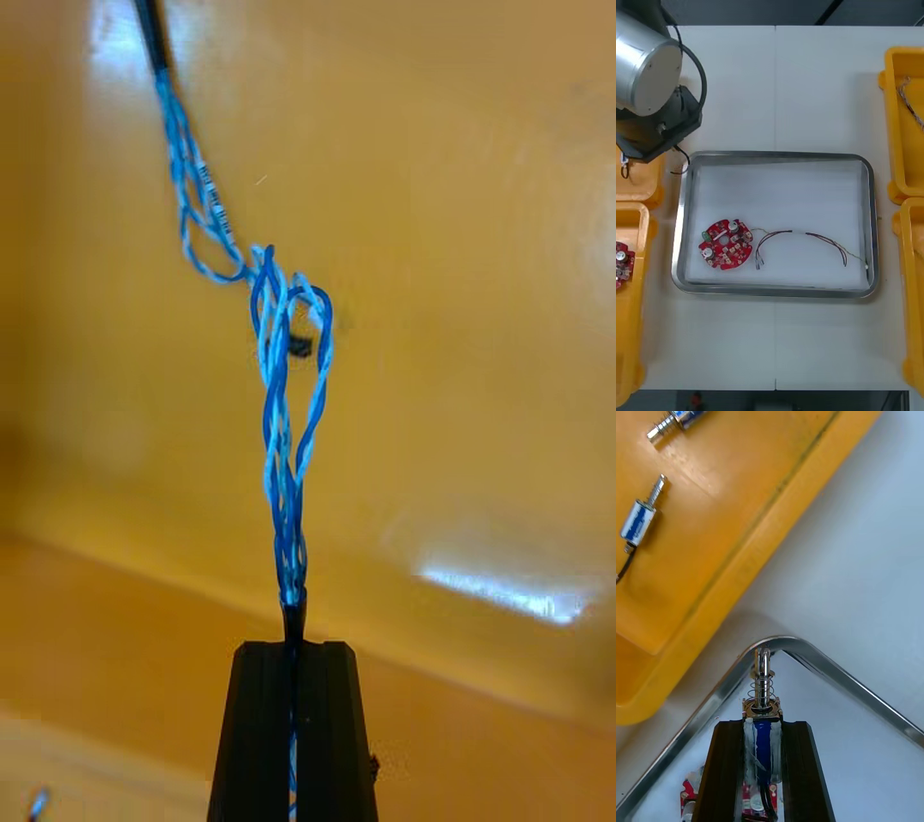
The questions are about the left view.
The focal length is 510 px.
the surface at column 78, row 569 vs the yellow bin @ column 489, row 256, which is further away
the surface at column 78, row 569
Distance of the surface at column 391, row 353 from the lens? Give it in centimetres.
15.8 cm
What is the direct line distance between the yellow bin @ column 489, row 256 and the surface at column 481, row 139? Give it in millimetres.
31 mm
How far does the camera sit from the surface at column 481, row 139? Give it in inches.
5.2 in
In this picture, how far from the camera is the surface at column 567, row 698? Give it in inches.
8.3 in
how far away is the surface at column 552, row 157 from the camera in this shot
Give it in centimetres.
13.1 cm
